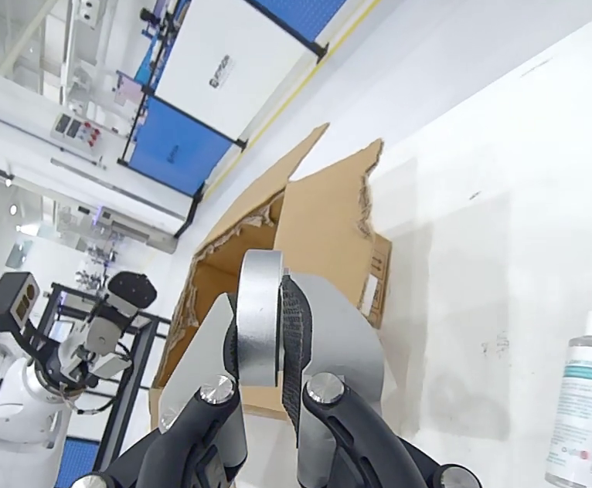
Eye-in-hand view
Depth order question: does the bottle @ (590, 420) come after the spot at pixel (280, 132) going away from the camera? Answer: No
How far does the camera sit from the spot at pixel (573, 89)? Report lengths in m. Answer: Approximately 0.338 meters
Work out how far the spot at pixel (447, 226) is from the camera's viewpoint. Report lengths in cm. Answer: Approximately 40.6 centimeters
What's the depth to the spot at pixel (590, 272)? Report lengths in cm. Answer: Approximately 26.2 centimeters
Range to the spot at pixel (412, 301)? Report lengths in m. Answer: Approximately 0.403 meters
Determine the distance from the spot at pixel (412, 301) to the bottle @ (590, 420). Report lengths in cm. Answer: Approximately 21.7 centimeters
